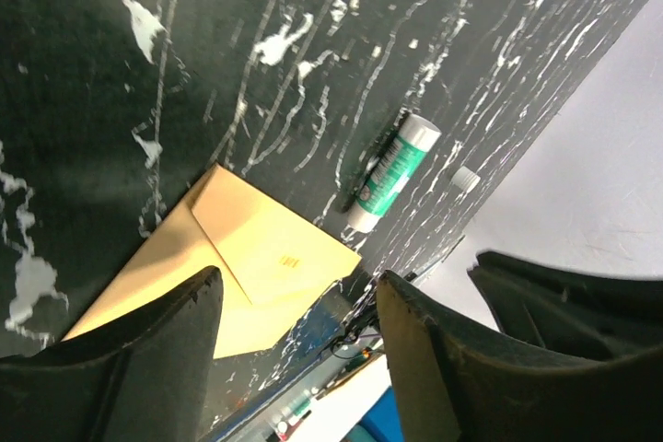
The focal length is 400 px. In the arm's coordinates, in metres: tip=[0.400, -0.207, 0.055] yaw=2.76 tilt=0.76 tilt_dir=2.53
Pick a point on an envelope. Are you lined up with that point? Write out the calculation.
Envelope: at (228, 229)
Going straight down, the gripper lands at: (240, 214)
Error right in the image ≈ -0.007 m
Error up in the image ≈ -0.005 m
Image right, in the arm's axes = (cos(yaw), sin(yaw)) = (cos(2.76), sin(2.76)) = (-0.928, 0.372)
Image up, in the arm's axes = (-sin(yaw), cos(yaw)) = (-0.372, -0.928)
Move = error right · image right + error up · image up = -0.007 · (-0.928, 0.372) + (-0.005) · (-0.372, -0.928) = (0.008, 0.002) m
Target = tip + move = (0.400, -0.207) + (0.008, 0.002) = (0.408, -0.205) m
Length of the move = √(0.008² + 0.002²) = 0.008 m
Lined up (within 0.02 m)? 0.008 < 0.02, so yes
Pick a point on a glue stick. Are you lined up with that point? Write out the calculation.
Glue stick: at (418, 133)
Going straight down, the gripper lands at: (240, 214)
Error right in the image ≈ 0.107 m
Error up in the image ≈ -0.020 m (as if seen from straight overhead; perspective puts the point's pixel above the landing spot)
Image right, in the arm's axes = (cos(yaw), sin(yaw)) = (cos(2.76), sin(2.76)) = (-0.928, 0.372)
Image up, in the arm's axes = (-sin(yaw), cos(yaw)) = (-0.372, -0.928)
Move = error right · image right + error up · image up = 0.107 · (-0.928, 0.372) + (-0.020) · (-0.372, -0.928) = (-0.092, 0.058) m
Target = tip + move = (0.400, -0.207) + (-0.092, 0.058) = (0.308, -0.149) m
Length of the move = √((-0.092)² + 0.058²) = 0.109 m
Lined up (within 0.02 m)? 0.109 ≥ 0.02, so no
